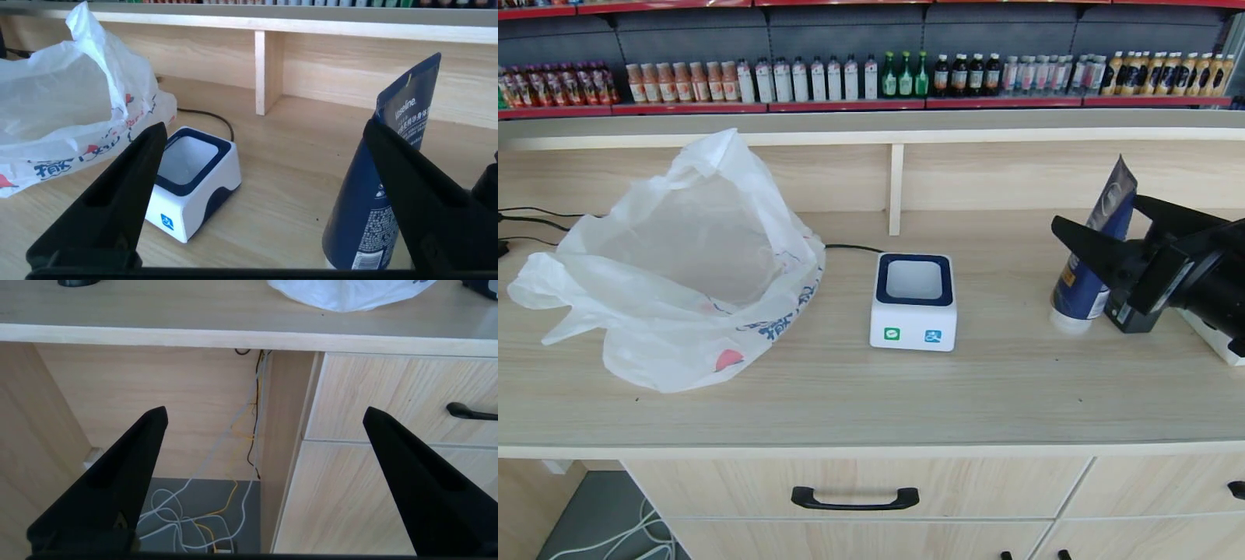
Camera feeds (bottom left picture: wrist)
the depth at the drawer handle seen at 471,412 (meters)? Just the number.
0.27

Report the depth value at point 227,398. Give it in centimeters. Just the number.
85

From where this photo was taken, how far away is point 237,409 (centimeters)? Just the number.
88

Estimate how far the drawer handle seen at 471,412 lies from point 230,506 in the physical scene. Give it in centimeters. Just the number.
91

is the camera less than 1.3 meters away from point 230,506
yes

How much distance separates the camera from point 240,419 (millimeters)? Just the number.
894

